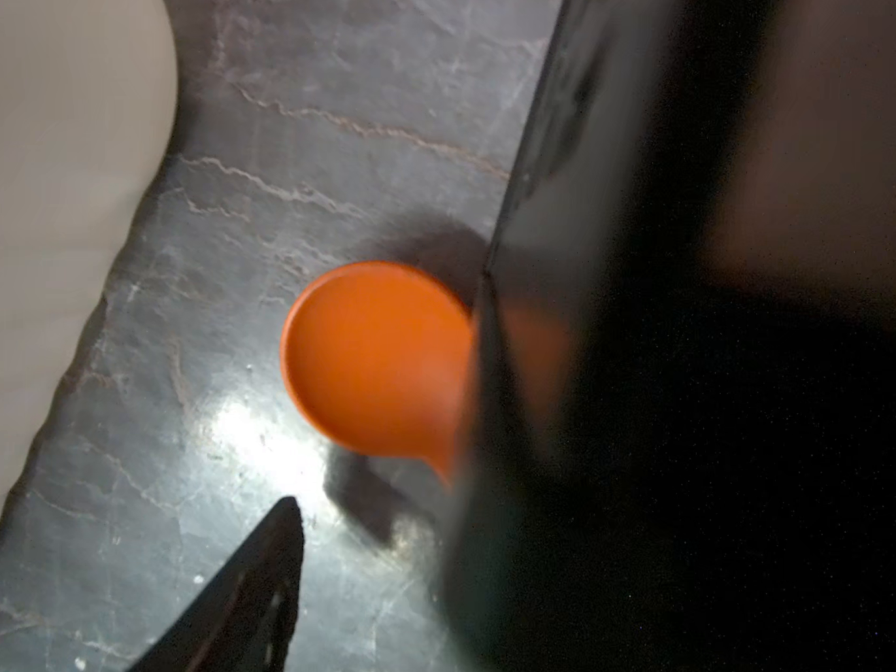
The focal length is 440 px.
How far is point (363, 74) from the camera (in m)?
0.101
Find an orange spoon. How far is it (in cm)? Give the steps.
Pixel: (375, 333)
Edge pixels: (356, 452), (392, 263)
Apparent size = √((392 − 356)² + (452 − 263)²) = 192 px
True size ≈ 4.1 cm
Distance from the camera = focal length × true size / apparent size = 440 × 4.1 / 192 = 9.4 cm
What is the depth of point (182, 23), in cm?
10.5
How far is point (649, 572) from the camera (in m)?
0.061
